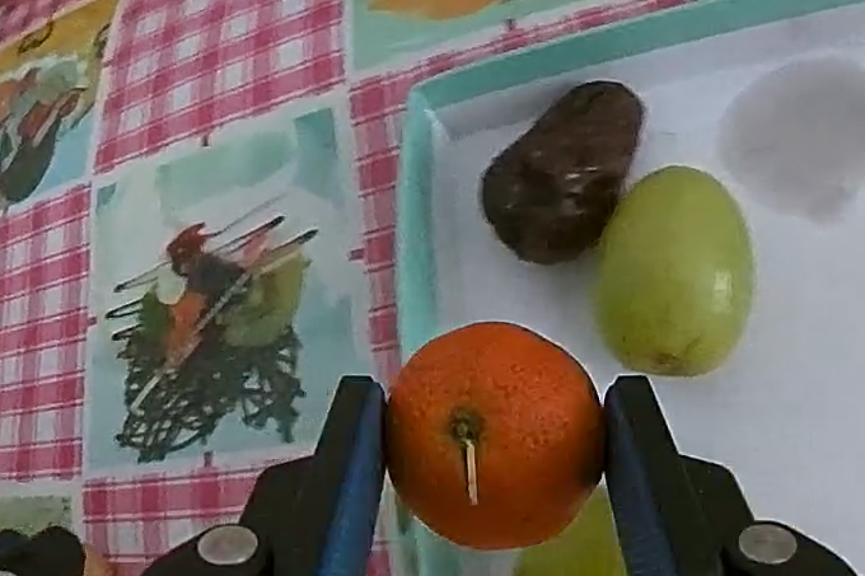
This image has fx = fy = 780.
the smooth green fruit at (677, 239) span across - 36 mm
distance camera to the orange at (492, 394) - 113 mm
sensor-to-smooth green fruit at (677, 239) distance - 173 mm
